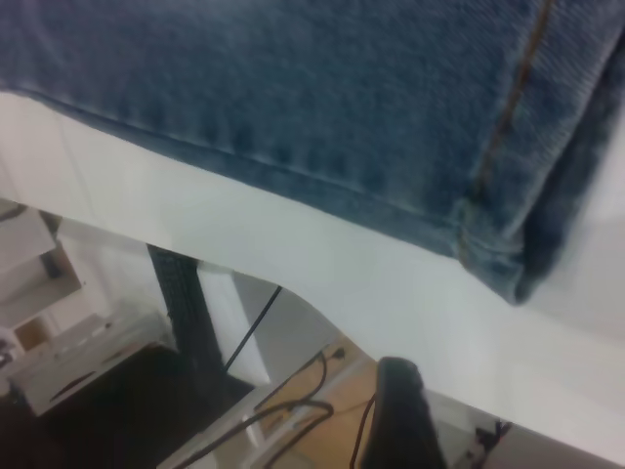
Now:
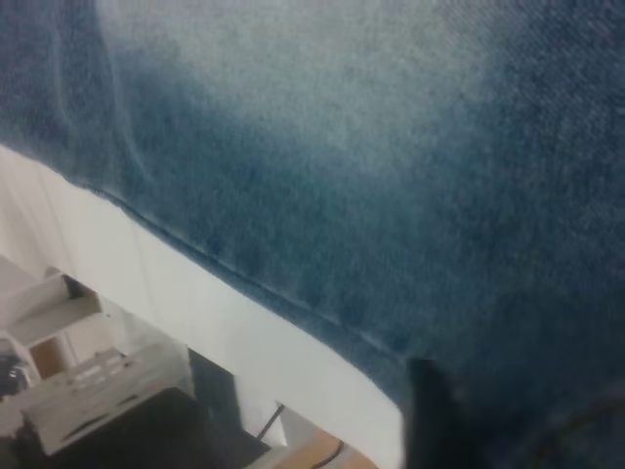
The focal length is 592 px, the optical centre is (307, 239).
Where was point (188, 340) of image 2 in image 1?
[155, 236]
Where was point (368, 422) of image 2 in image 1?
[309, 262]
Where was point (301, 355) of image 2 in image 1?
[248, 215]
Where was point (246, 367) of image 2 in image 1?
[206, 246]
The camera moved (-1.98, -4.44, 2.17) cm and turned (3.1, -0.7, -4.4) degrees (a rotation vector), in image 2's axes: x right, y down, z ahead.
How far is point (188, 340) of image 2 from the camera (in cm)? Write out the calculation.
In image 1: (155, 236)
Lens distortion: small
With the camera's turn undone = (155, 236) rotated by (-3.1, 0.7, 4.4) degrees = (162, 257)
Shift in y = 257 - 340 = -83 px
Pixels from centre = 257 - 239 = 18 px
Depth = (focal length * move down - pixels from centre * move ahead) / shift = (592 * (-4.44) - 18 * 2.17) / (-83) = (-2628.48 - 39.06) / (-83) = -2667.54 / (-83) = 32.1 cm
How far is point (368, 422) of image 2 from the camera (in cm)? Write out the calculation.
In image 1: (309, 262)
Lens distortion: small
With the camera's turn undone = (309, 262) rotated by (-3.1, 0.7, 4.4) degrees = (313, 295)
Shift in y = 295 - 422 = -127 px
Pixels from centre = 295 - 239 = 56 px
Depth = (focal length * move down - pixels from centre * move ahead) / shift = (592 * (-4.44) - 56 * 2.17) / (-127) = (-2628.48 - 121.52) / (-127) = -2750 / (-127) = 21.7 cm
